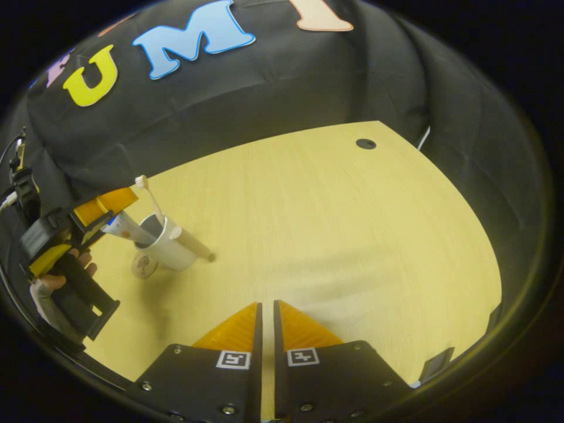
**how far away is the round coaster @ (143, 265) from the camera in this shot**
approximately 0.323 m

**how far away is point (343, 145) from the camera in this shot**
approximately 0.475 m

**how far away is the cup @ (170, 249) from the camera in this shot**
approximately 0.262 m

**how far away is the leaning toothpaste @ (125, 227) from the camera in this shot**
approximately 0.201 m

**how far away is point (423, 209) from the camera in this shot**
approximately 0.305 m

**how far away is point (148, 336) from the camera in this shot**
approximately 0.214 m

